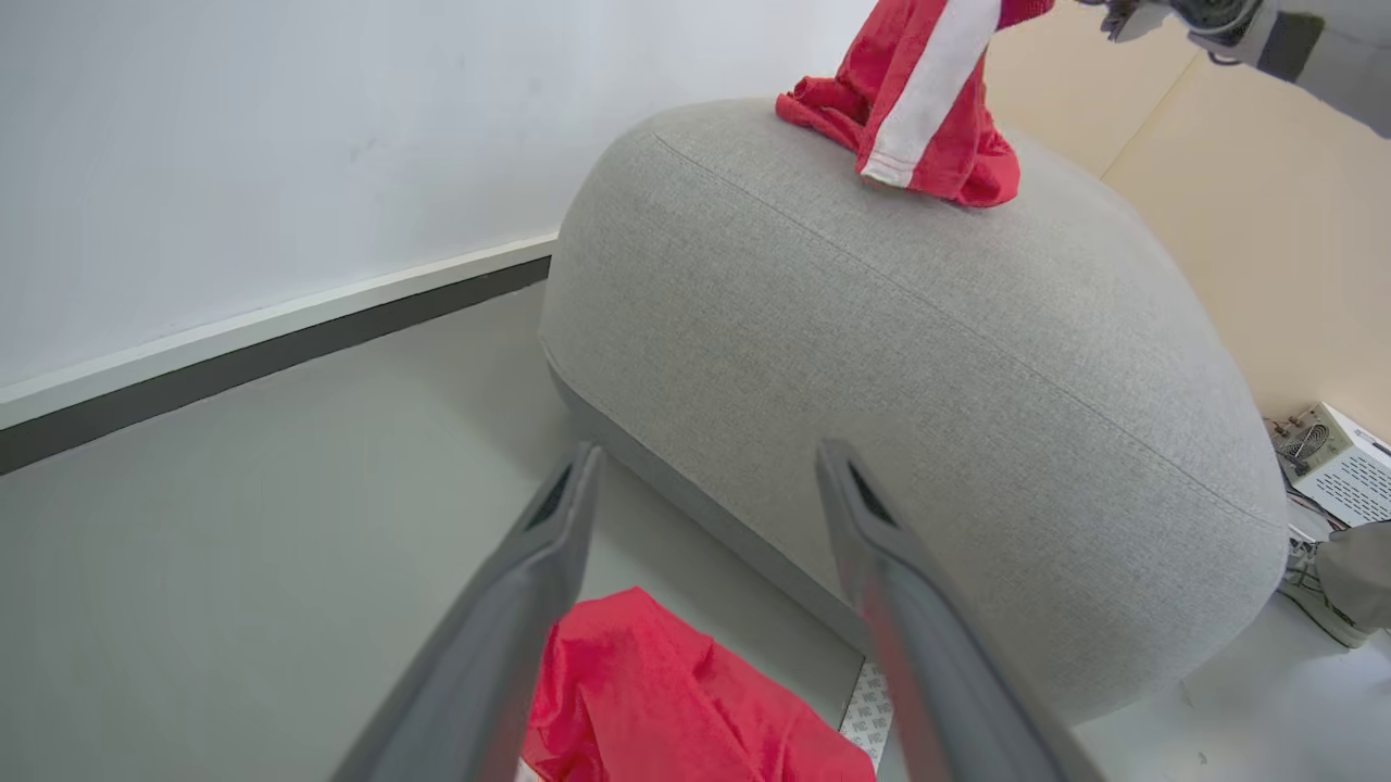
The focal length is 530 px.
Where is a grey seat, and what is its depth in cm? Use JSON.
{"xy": [789, 305], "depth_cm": 34.3}
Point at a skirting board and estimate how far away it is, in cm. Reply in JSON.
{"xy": [171, 365], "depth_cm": 40.9}
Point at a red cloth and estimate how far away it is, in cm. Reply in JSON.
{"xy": [654, 709], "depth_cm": 23.0}
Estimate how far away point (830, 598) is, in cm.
42.6
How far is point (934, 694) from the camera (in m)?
0.061
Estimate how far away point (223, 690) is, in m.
0.318
